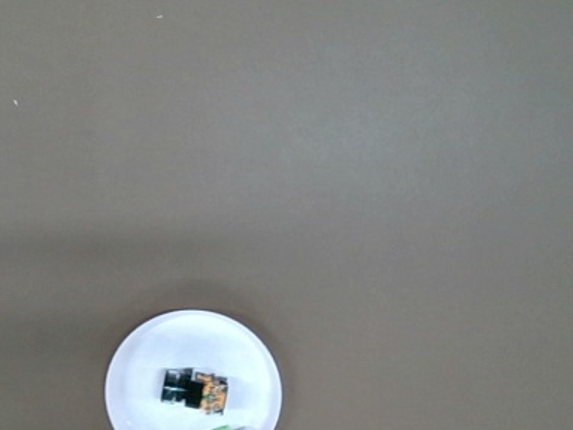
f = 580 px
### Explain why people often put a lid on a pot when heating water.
A lid traps heat and steam, so the water boils faster and uses less energy.

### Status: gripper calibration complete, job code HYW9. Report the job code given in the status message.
The job code is HYW9.

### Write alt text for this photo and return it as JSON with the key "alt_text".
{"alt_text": "A round white plate holding a few small items, on a plain grey-brown surface"}

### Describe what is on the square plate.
The plate is round, not square; it holds small dark and orange items.

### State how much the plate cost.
Can't tell from the photo.

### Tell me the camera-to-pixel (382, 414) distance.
It's 0.620 metres away.

